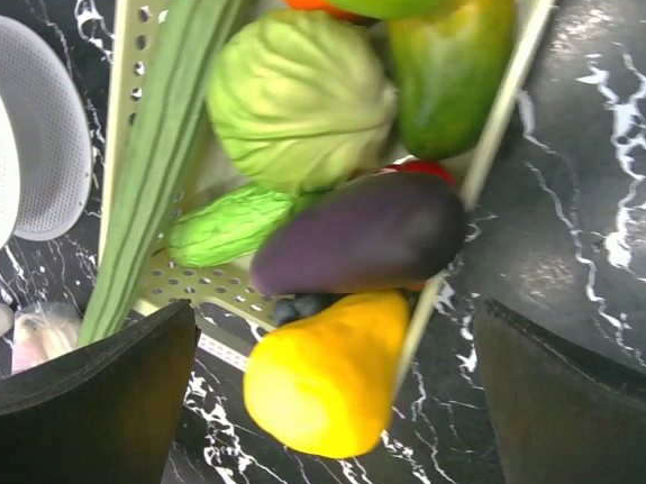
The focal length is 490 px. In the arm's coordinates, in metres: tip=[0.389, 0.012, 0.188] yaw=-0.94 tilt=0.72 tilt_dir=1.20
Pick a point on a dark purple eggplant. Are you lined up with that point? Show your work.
Dark purple eggplant: pixel (373, 238)
Spot straight below the gripper: (390, 258)
Offset right in the picture ≈ -0.008 m
Offset up in the picture ≈ 0.007 m
Picture right, in the arm's axes = (cos(yaw), sin(yaw)) = (cos(-0.94), sin(-0.94)) = (0.590, -0.808)
Picture up, in the arm's axes = (-sin(yaw), cos(yaw)) = (0.808, 0.590)
Move = offset right × picture right + offset up × picture up = -0.008 × (0.590, -0.808) + 0.007 × (0.808, 0.590) = (0.001, 0.011) m
New position = tip + move = (0.389, 0.012) + (0.001, 0.011) = (0.390, 0.023) m
Length of the move = √(0.001² + 0.011²) = 0.011 m
Lined up (within 0.02 m)? 0.011 < 0.02, so yes
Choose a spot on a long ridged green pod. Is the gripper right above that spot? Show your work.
Long ridged green pod: pixel (211, 3)
Spot straight below the gripper: (390, 258)
Offset right in the picture ≈ -0.125 m
Offset up in the picture ≈ 0.112 m
Picture right, in the arm's axes = (cos(yaw), sin(yaw)) = (cos(-0.94), sin(-0.94)) = (0.590, -0.808)
Picture up, in the arm's axes = (-sin(yaw), cos(yaw)) = (0.808, 0.590)
Move = offset right × picture right + offset up × picture up = -0.125 × (0.590, -0.808) + 0.112 × (0.808, 0.590) = (0.017, 0.167) m
New position = tip + move = (0.389, 0.012) + (0.017, 0.167) = (0.406, 0.179) m
Length of the move = √(0.017² + 0.167²) = 0.168 m
Lined up (within 0.02 m)? 0.168 ≥ 0.02, so no
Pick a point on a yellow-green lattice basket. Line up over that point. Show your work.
Yellow-green lattice basket: pixel (218, 284)
Spot straight below the gripper: (390, 258)
Offset right in the picture ≈ -0.155 m
Offset up in the picture ≈ -0.065 m
Picture right, in the arm's axes = (cos(yaw), sin(yaw)) = (cos(-0.94), sin(-0.94)) = (0.590, -0.808)
Picture up, in the arm's axes = (-sin(yaw), cos(yaw)) = (0.808, 0.590)
Move = offset right × picture right + offset up × picture up = -0.155 × (0.590, -0.808) + (-0.065) × (0.808, 0.590) = (-0.144, 0.087) m
New position = tip + move = (0.389, 0.012) + (-0.144, 0.087) = (0.245, 0.099) m
Length of the move = √((-0.144)² + 0.087²) = 0.168 m
Already lined up (within 0.02 m)? 0.168 ≥ 0.02, so no
